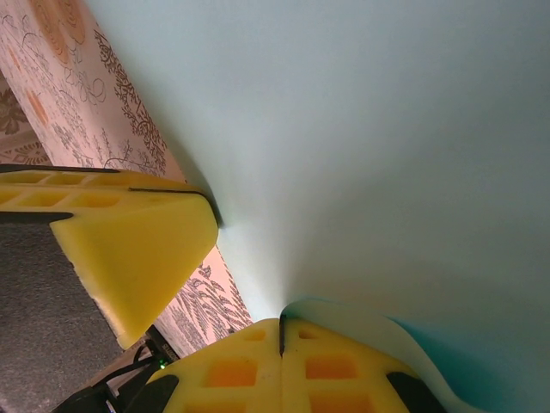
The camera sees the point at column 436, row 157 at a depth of 4.1 centimetres.
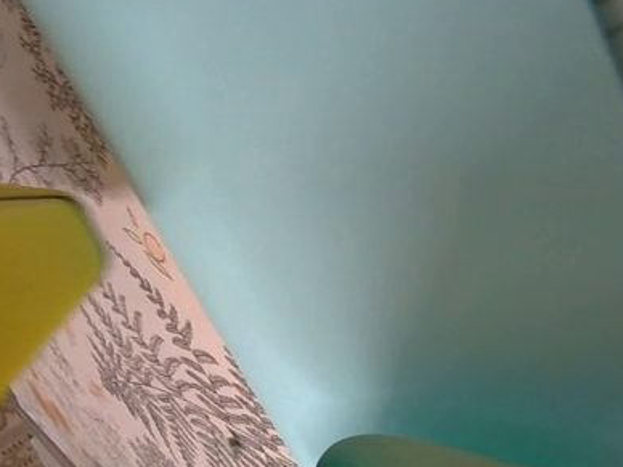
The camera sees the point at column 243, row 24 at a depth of 7.9 centimetres.
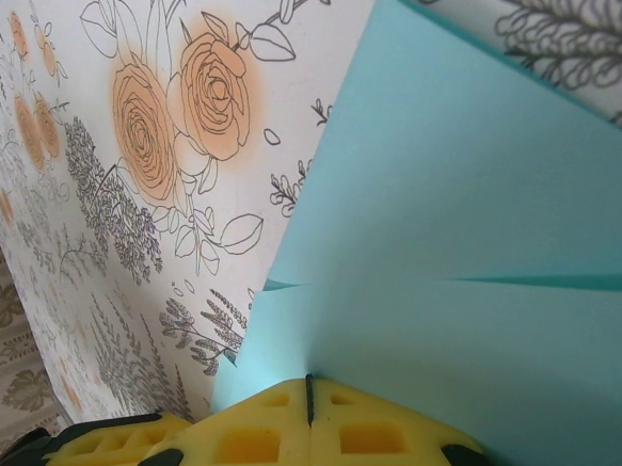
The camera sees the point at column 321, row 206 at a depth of 7.4 centimetres.
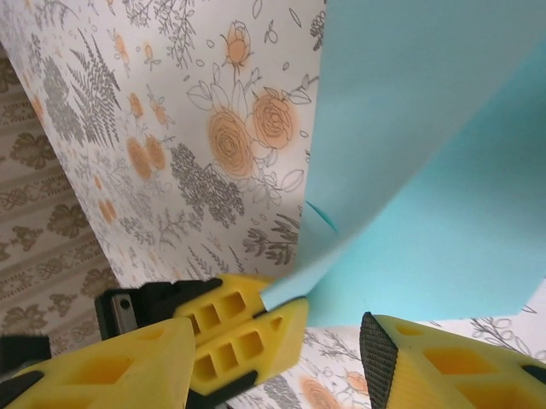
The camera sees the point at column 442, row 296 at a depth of 13.3 centimetres.
